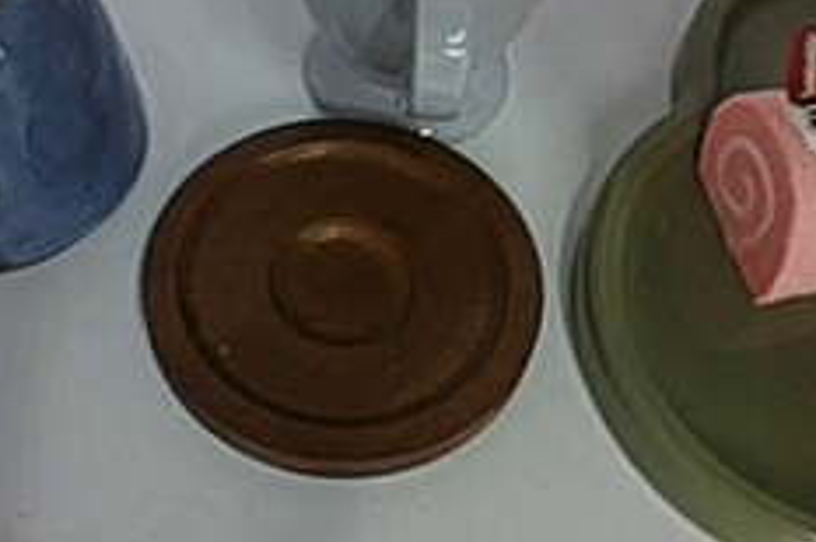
Question: Which is the narrower of the two in the real world, the brown saucer located at x=341, y=277 or the pink roll cake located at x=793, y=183?
Answer: the pink roll cake

Question: From the camera's view, to reach the brown saucer located at x=341, y=277, which way must the pink roll cake travel horizontally?
Answer: left

Question: With respect to the picture, does the brown saucer located at x=341, y=277 head down or up to reach the pink roll cake?
Answer: up

